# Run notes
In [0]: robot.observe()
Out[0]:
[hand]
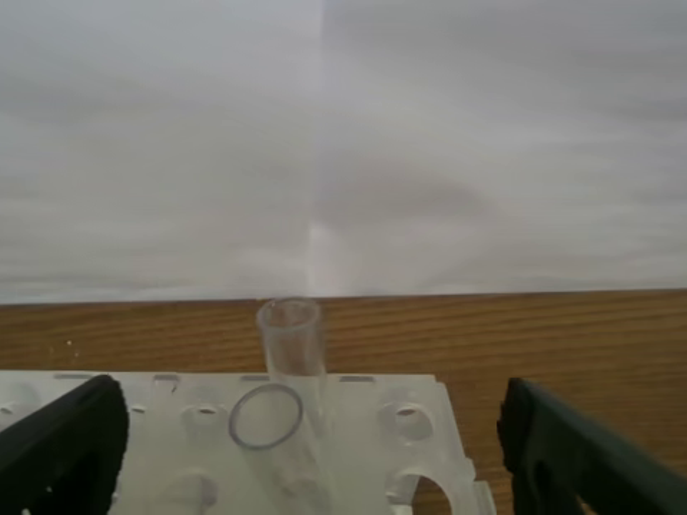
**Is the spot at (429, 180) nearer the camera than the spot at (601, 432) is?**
no

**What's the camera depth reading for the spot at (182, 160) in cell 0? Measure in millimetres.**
260mm

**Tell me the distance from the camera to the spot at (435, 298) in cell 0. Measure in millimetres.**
339mm

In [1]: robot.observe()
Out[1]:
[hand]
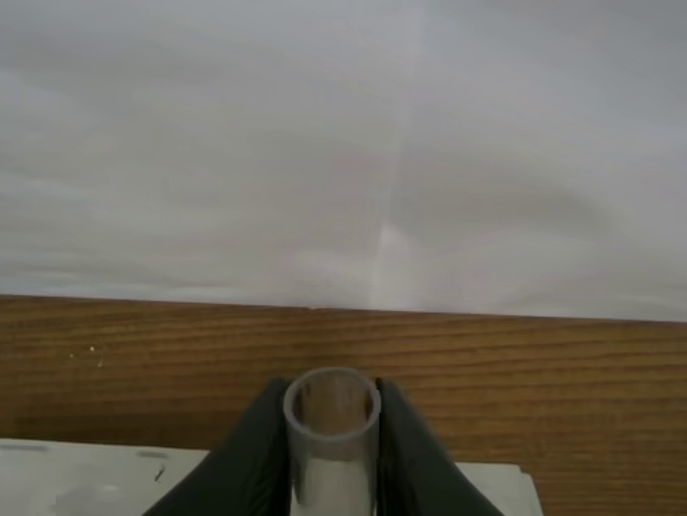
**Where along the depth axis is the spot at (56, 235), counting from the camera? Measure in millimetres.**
250mm

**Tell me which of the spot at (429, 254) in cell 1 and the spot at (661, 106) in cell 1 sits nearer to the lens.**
the spot at (661, 106) in cell 1

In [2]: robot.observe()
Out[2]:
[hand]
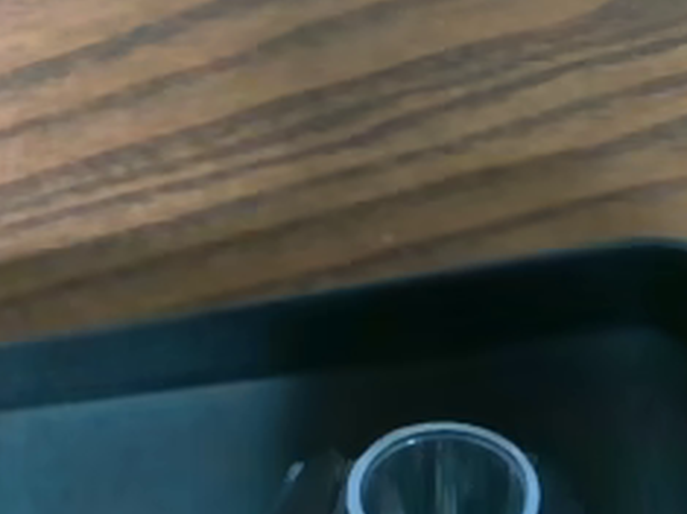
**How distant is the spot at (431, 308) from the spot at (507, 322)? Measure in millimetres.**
17mm

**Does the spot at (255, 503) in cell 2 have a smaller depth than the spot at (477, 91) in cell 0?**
yes

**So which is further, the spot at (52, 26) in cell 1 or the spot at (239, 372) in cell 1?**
the spot at (239, 372) in cell 1

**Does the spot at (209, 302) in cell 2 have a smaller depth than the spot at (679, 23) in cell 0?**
yes

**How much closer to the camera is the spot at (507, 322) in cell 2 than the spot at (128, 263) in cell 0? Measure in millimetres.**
149mm

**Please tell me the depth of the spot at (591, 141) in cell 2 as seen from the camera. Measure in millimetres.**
162mm

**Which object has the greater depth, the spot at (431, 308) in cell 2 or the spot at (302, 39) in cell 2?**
the spot at (302, 39) in cell 2

